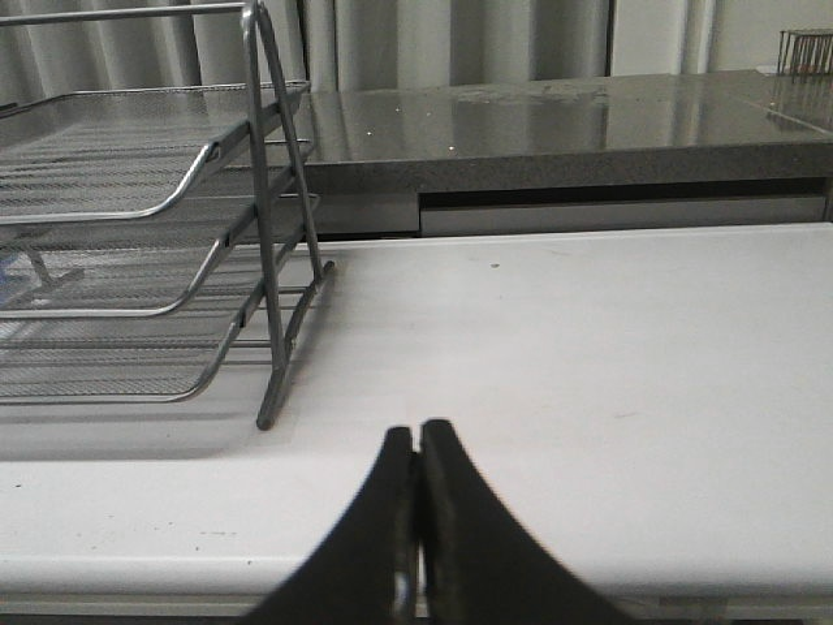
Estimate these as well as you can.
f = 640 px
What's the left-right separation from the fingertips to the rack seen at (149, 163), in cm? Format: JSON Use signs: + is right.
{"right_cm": -20.3}
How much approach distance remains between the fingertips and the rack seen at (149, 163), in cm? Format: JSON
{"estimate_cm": 38.9}
